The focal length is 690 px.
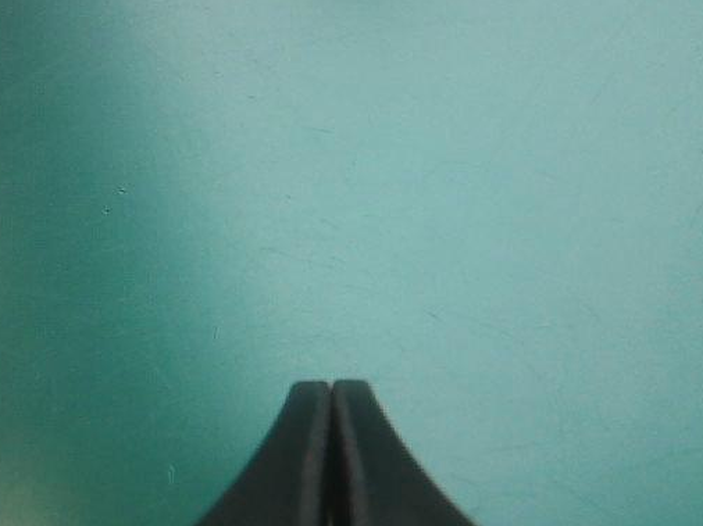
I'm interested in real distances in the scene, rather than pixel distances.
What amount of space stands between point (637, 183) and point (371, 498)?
0.35 metres

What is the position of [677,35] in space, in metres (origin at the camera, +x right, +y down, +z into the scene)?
(0.195, -0.137, 0.421)

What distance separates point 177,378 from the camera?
33.5cm

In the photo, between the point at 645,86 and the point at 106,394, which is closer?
the point at 106,394

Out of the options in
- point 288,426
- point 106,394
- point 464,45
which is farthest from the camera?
point 464,45

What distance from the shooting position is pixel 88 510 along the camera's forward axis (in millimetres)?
314

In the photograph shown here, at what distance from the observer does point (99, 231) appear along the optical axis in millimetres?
353

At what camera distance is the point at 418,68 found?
0.40m

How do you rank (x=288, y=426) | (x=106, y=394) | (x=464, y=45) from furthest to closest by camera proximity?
(x=464, y=45) > (x=106, y=394) > (x=288, y=426)

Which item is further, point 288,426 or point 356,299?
point 356,299

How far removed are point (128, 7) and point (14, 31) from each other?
0.210ft

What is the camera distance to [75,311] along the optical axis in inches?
13.37

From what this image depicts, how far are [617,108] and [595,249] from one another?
0.291 ft

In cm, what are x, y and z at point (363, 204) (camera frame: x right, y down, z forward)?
(0.6, -3.2, 37.1)

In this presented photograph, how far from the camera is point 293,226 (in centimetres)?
36.3

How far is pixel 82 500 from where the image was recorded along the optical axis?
1.034 ft

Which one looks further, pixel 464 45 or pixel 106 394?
pixel 464 45

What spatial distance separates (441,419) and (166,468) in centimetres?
13.3

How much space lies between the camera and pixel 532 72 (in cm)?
40.4

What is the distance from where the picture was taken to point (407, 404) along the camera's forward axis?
341 mm

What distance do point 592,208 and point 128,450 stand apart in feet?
0.89

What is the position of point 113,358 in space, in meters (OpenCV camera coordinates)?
(-0.117, 0.047, 0.335)

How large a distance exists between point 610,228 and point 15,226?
1.031 ft
